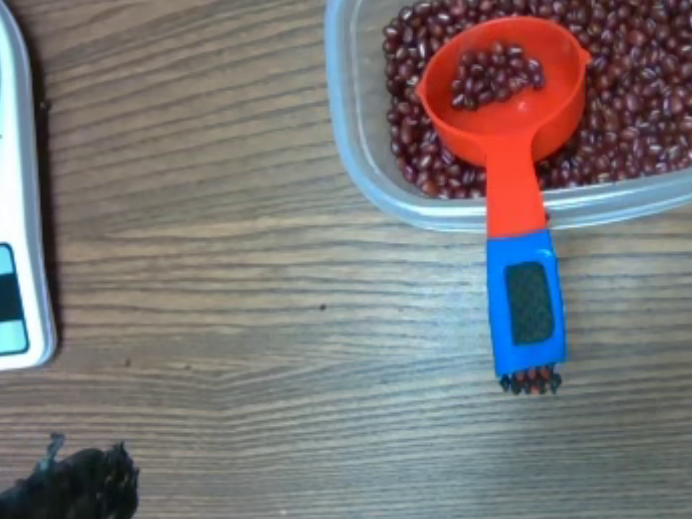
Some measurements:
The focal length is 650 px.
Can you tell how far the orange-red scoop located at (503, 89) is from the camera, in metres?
~0.267 m
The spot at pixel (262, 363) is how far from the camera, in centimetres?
~32.9 cm
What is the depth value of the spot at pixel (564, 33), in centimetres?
~24.4 cm
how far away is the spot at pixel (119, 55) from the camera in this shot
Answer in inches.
~14.2 in
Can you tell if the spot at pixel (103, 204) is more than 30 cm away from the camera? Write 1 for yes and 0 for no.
1
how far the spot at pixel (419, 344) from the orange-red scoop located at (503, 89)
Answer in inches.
~4.8 in
